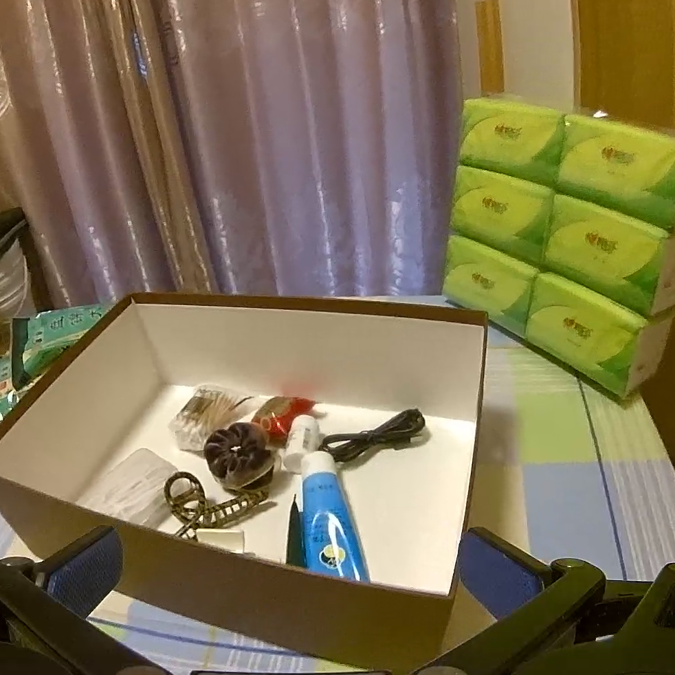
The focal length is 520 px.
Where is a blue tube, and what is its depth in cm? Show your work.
Pixel: (332, 545)
Endpoints: (303, 526), (350, 514)
Apparent span = √((350 - 303)² + (526 - 514)²) = 49 px
Actual span ≈ 3.5 cm
Depth = focal length · actual span / apparent span = 520 · 3.5 / 49 = 37.1 cm
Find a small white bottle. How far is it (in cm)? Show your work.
Pixel: (305, 436)
Endpoints: (295, 473), (310, 415)
Apparent span = √((310 - 295)² + (473 - 415)²) = 60 px
Actual span ≈ 5.2 cm
Depth = focal length · actual span / apparent span = 520 · 5.2 / 60 = 45.1 cm
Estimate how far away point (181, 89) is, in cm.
116.8
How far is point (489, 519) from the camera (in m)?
0.37
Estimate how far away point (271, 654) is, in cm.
31.7
